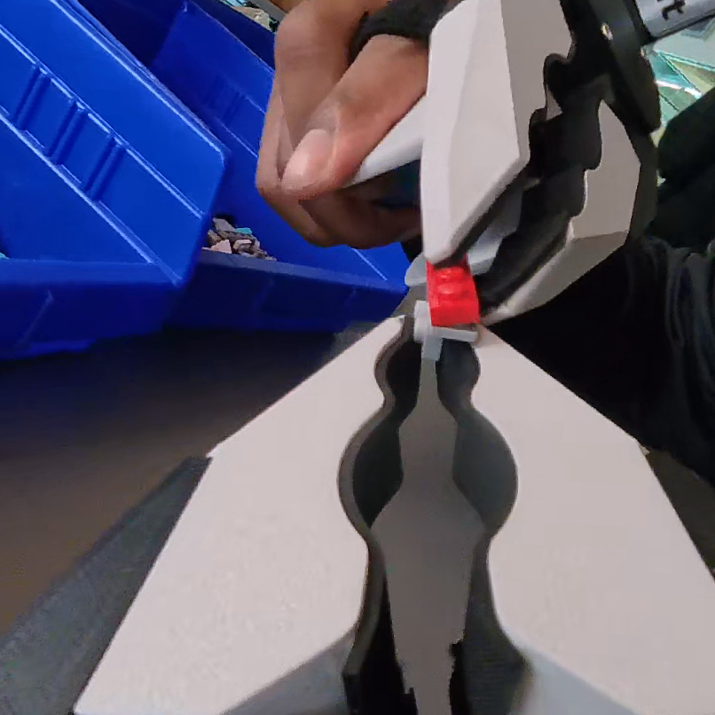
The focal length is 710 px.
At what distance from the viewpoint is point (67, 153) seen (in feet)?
1.010

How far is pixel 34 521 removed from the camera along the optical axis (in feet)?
0.743

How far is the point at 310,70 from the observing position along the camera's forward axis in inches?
8.34

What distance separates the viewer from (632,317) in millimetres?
412

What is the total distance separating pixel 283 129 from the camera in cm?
22.4

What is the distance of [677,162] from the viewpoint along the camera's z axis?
106.5 centimetres

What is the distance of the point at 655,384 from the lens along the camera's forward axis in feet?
1.418

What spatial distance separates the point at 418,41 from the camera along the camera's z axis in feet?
0.607

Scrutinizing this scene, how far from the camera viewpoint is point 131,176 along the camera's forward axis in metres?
0.295
